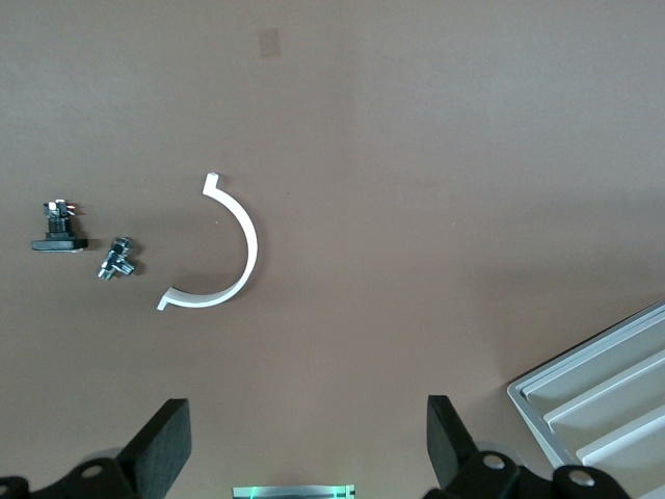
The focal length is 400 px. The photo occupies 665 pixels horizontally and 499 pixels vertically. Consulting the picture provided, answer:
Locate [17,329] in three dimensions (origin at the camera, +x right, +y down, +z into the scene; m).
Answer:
(-0.442, 0.104, 0.554)

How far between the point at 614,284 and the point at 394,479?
0.443m

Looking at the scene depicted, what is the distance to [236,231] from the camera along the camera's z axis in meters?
0.524

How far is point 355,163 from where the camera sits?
50.3 cm

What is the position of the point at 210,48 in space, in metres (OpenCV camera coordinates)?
(-0.145, -0.238, 0.463)

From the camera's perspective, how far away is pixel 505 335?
573mm

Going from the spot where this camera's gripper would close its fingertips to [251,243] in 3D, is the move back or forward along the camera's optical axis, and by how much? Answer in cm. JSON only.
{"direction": "forward", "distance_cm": 35.5}

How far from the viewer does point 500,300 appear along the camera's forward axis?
558 millimetres

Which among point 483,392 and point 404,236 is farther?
point 483,392

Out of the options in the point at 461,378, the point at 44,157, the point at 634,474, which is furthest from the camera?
the point at 461,378

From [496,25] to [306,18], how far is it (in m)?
0.220

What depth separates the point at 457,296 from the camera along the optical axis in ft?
1.823

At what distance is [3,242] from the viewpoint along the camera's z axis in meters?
0.520

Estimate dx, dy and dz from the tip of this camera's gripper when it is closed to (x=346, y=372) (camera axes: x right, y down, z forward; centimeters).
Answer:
(2.6, 11.0, 42.1)

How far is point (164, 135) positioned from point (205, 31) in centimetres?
12.9

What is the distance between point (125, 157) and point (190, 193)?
89 mm

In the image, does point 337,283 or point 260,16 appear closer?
point 260,16

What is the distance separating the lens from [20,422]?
23.43 inches

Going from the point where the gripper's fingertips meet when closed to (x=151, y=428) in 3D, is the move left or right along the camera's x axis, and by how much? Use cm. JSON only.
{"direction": "left", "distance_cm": 4.8}

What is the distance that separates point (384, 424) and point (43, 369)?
19.87 inches

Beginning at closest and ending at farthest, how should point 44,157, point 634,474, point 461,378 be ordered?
point 634,474, point 44,157, point 461,378

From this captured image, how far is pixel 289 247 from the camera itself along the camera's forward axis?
0.531 m

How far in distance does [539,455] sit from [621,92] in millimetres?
538

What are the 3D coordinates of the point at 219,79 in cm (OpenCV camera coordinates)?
(-13.7, -20.6, 47.3)

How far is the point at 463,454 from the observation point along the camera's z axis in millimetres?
113

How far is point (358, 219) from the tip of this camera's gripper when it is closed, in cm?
37.6

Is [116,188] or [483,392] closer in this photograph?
[116,188]
